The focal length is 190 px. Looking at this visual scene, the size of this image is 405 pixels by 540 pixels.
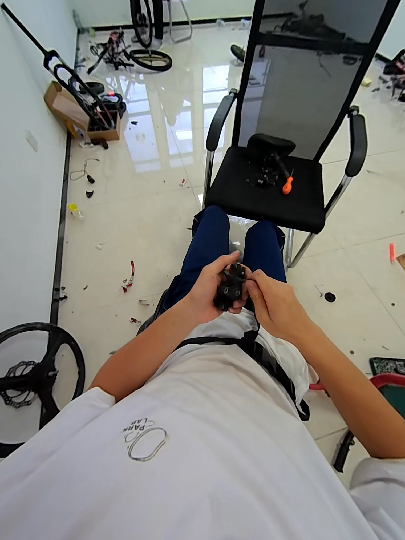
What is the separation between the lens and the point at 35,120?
125.8cm

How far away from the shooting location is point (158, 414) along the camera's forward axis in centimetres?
24.3

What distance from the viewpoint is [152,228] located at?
4.335 ft

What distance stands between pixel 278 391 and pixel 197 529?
20.6cm

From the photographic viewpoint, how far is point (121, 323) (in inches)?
40.37

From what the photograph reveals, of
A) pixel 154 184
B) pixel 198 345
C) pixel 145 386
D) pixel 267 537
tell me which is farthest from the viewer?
pixel 154 184

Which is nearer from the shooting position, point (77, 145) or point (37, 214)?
point (37, 214)

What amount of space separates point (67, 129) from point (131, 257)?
146.5cm

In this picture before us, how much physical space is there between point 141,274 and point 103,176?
1013mm

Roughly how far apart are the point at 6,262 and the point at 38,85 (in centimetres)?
149.9

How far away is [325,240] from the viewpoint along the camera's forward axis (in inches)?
47.31

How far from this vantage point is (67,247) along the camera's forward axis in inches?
48.06

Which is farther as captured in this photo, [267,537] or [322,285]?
[322,285]

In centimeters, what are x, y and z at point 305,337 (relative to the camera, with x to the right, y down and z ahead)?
(15.5, 10.2, 28.9)

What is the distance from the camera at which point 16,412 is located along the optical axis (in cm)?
64.3

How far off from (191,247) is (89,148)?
1.69 metres

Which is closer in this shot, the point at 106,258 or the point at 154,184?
the point at 106,258

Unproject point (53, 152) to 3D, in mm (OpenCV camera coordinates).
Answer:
(-1079, -854, 1394)

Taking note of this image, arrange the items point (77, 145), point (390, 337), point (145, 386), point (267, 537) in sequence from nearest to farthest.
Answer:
point (267, 537)
point (145, 386)
point (390, 337)
point (77, 145)

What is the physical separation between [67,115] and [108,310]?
1777 mm

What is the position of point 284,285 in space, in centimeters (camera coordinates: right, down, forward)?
(11.8, 2.2, 27.7)

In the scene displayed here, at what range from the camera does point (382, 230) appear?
1.32 meters

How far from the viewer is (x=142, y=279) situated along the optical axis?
1.13 metres
